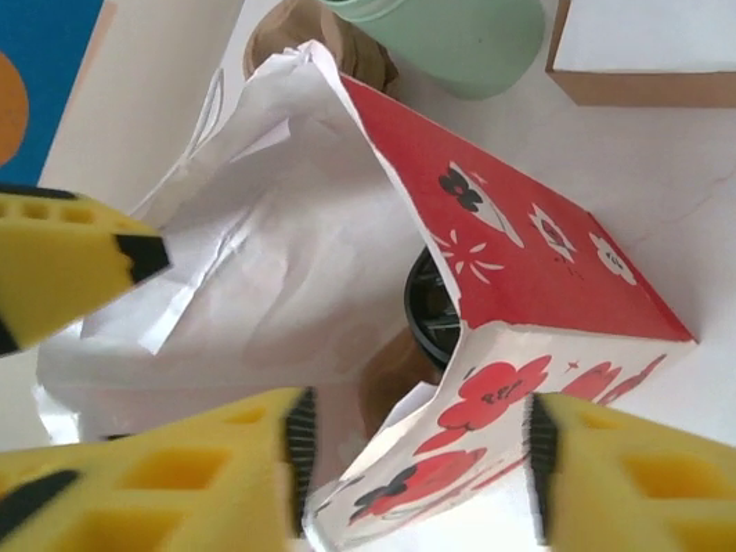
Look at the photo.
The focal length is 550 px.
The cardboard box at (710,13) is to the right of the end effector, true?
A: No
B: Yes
B
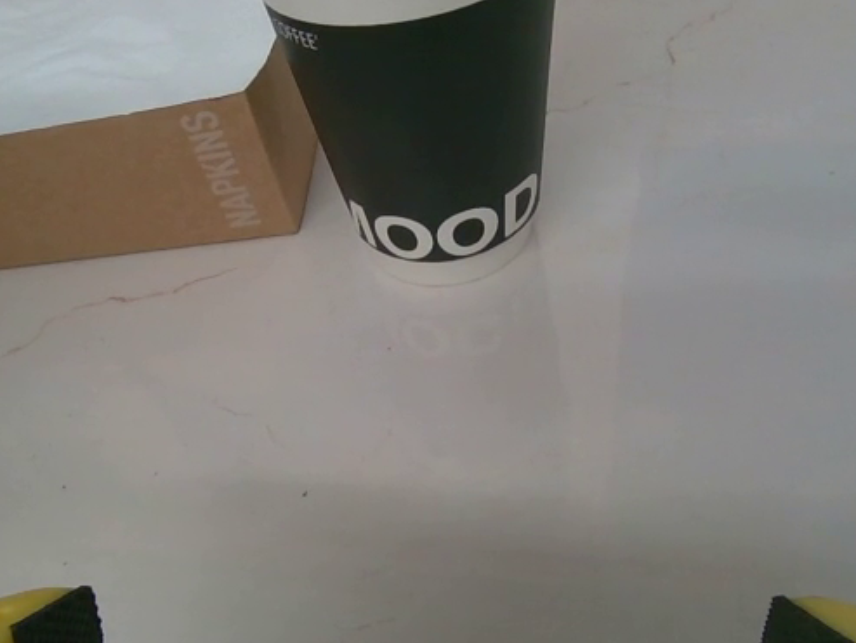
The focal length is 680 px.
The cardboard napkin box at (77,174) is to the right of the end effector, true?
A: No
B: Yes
A
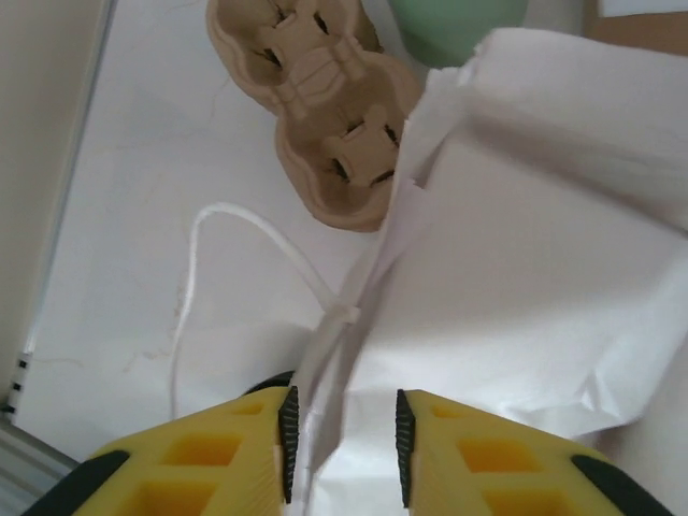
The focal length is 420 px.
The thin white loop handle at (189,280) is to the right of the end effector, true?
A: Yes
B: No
B
